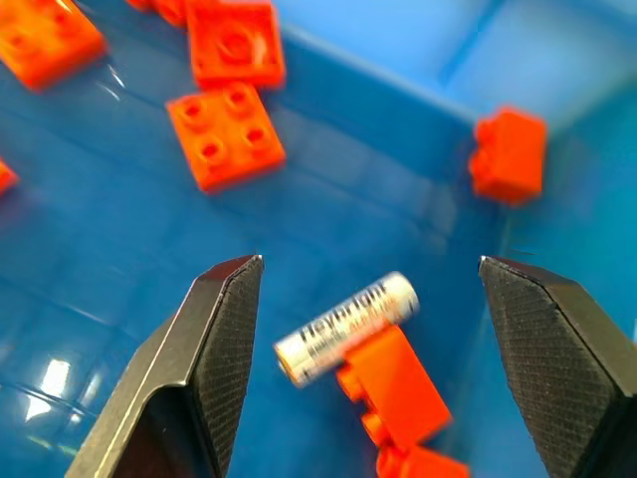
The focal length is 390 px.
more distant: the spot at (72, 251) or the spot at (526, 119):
the spot at (526, 119)
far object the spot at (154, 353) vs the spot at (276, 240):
the spot at (276, 240)
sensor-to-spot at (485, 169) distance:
0.171m
